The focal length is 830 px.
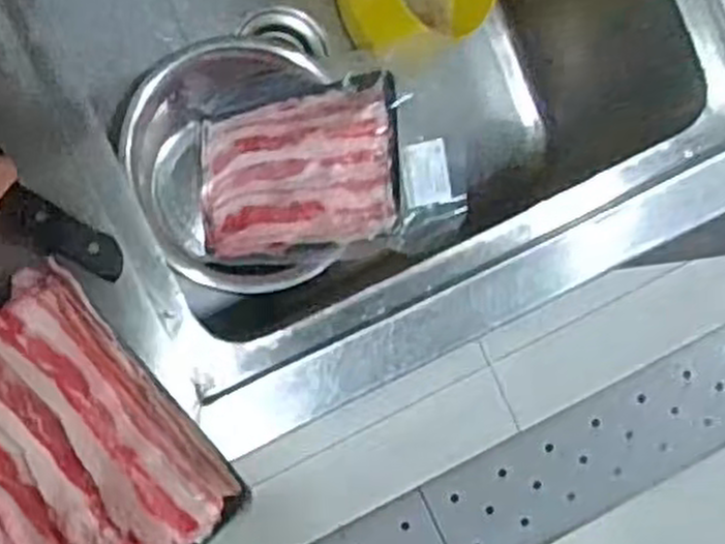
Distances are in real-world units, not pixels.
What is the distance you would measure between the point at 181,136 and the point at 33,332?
43.8 cm

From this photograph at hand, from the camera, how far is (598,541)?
62.89 inches

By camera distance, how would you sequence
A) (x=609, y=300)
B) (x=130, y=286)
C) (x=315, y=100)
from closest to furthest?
(x=130, y=286) → (x=315, y=100) → (x=609, y=300)

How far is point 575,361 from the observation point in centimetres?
155.8

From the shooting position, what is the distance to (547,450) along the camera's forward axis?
1.546 m

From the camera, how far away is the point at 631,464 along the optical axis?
5.248 feet

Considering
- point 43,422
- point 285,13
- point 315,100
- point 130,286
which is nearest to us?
point 43,422

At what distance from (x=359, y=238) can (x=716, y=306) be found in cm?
104.8

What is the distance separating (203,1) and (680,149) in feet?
1.655

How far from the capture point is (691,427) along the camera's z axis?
163.1 cm

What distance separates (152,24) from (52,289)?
1.589ft

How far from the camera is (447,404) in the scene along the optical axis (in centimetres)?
146.8

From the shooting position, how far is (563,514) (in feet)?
5.079

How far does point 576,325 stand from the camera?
1.557 metres

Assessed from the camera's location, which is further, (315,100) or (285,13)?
(285,13)

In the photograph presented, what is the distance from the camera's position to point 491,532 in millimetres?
1496

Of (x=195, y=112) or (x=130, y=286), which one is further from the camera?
(x=195, y=112)

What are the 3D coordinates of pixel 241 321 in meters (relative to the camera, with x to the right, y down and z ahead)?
(-0.130, 0.053, 0.876)

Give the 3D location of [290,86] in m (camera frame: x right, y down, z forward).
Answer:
(-0.081, -0.195, 0.900)

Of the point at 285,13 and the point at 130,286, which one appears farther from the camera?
the point at 285,13

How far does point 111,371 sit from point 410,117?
405 millimetres

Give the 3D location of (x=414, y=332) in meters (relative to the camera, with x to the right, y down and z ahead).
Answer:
(0.038, 0.049, 0.677)

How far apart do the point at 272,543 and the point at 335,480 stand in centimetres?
15.0
